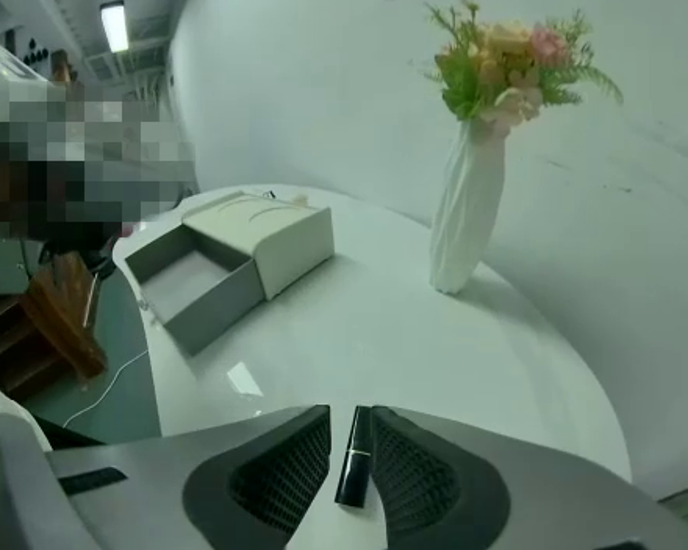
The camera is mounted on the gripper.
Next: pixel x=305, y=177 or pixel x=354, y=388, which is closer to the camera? pixel x=354, y=388
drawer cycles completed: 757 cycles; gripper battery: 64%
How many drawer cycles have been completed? 757 drawer cycles have been completed.
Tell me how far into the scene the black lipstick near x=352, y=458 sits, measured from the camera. 144 mm
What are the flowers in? The flowers are in a tall white vase.
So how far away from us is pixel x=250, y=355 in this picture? 238 mm
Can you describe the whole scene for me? A glossy white table with a rounded edge stands against a pale wall, with a tall white vase of pink and peach flowers and a small cream and grey box whose drawer is pulled open. In the foreground, two dark gripper fingers have a slim black tube between them. Off to the left are a greenish floor, some brown wooden furniture and a lit ceiling lamp, with part of the view pixelated.
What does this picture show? A gripper holds a small black tube over a white table that has a box with an open drawer and a vase of flowers on it.
